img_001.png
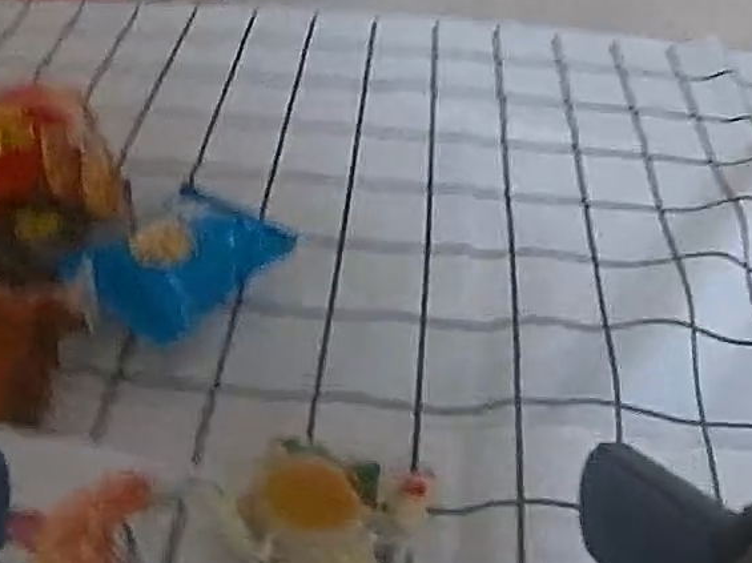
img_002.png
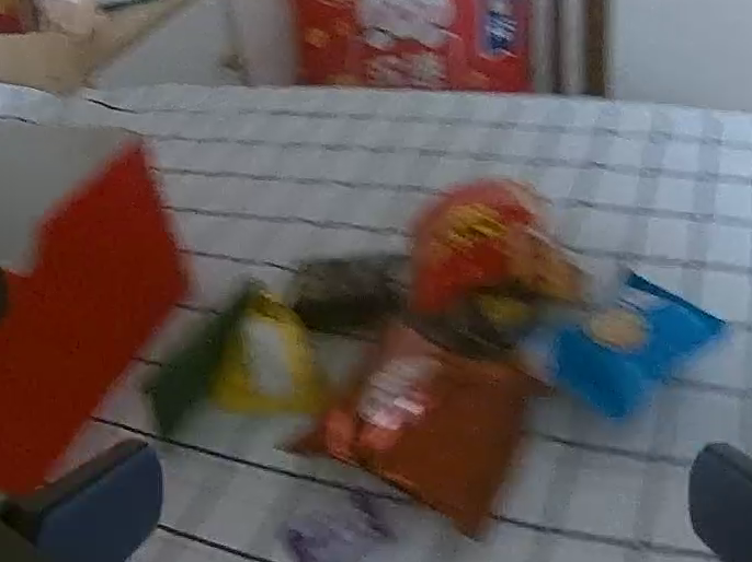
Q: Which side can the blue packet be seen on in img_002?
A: Right.
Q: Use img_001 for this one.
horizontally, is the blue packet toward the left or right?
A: Left.
